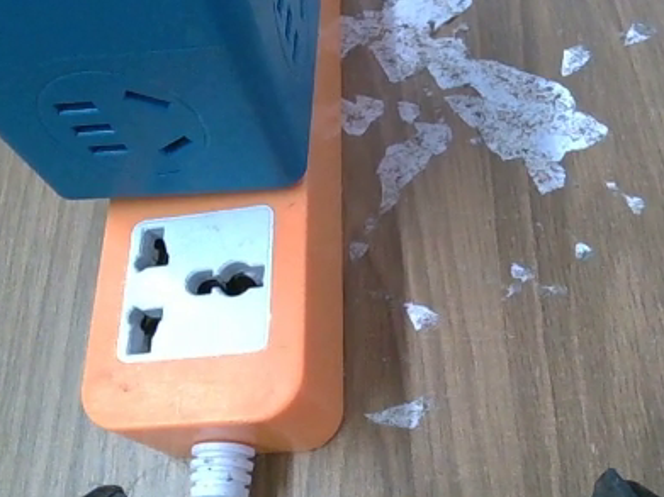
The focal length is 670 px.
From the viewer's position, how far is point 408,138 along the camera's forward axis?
184 millimetres

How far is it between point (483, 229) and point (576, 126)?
3.9 centimetres

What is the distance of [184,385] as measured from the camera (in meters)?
0.13

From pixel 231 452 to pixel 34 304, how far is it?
0.08m

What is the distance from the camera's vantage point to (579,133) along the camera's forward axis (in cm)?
17.3

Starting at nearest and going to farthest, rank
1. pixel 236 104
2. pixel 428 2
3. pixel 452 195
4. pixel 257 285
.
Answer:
pixel 236 104 → pixel 257 285 → pixel 452 195 → pixel 428 2

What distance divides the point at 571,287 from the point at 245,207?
0.08 metres

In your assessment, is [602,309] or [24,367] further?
[24,367]

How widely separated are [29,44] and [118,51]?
1.4 cm

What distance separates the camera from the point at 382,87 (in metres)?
0.19

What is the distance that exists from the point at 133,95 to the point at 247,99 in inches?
0.79

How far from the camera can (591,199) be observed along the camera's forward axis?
6.43 inches

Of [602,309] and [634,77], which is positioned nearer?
[602,309]

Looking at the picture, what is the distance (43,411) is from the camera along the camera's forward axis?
0.17 m

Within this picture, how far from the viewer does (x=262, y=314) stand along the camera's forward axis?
136 mm

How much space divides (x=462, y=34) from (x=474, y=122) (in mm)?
32

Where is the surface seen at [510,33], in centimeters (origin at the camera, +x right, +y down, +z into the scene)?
(5.1, -6.2, 19.2)

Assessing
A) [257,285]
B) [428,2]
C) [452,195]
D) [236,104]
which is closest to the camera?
[236,104]

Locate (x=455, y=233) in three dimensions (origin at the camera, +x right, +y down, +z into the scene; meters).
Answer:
(0.031, -0.004, 0.168)

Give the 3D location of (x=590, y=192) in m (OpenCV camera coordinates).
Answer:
(0.065, -0.014, 0.164)

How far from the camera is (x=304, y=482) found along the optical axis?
0.15m

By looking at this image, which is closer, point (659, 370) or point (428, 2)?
point (659, 370)

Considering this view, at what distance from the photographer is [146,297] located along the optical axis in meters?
0.14
